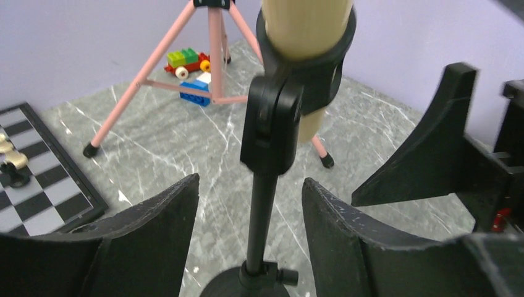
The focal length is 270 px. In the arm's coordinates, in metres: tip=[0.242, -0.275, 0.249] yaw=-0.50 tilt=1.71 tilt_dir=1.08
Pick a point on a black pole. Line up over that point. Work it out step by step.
Black pole: pixel (264, 182)
Going straight down, the gripper lands at: (250, 181)
Error right in the picture ~ 0.006 m
Error up in the picture ~ -0.019 m
Picture right, in the arm's axes = (cos(yaw), sin(yaw)) = (cos(-0.50), sin(-0.50)) = (0.878, -0.479)
Picture up, in the arm's axes = (-sin(yaw), cos(yaw)) = (0.479, 0.878)
Move = error right * picture right + error up * picture up = 0.006 * (0.878, -0.479) + (-0.019) * (0.479, 0.878) = (-0.004, -0.020) m
Target = tip + move = (0.242, -0.275) + (-0.004, -0.020) = (0.238, -0.295) m
Length of the move = sqrt((-0.004)**2 + (-0.020)**2) = 0.02040 m
Lined up before the move (within 0.02 m)? 0.02040 >= 0.02, so no
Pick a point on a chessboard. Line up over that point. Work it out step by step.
Chessboard: pixel (57, 203)
Going straight down, the gripper lands at: (250, 181)
Error right in the picture ~ -0.254 m
Error up in the picture ~ 0.112 m, after correcting for the viewing angle (in raw pixels, the point is below the landing spot)
Picture right, in the arm's axes = (cos(yaw), sin(yaw)) = (cos(-0.50), sin(-0.50)) = (0.878, -0.479)
Picture up, in the arm's axes = (-sin(yaw), cos(yaw)) = (0.479, 0.878)
Move = error right * picture right + error up * picture up = -0.254 * (0.878, -0.479) + 0.112 * (0.479, 0.878) = (-0.169, 0.220) m
Target = tip + move = (0.242, -0.275) + (-0.169, 0.220) = (0.073, -0.055) m
Length of the move = sqrt((-0.169)**2 + 0.220**2) = 0.277 m
Lined up before the move (within 0.02 m)? 0.277 >= 0.02, so no
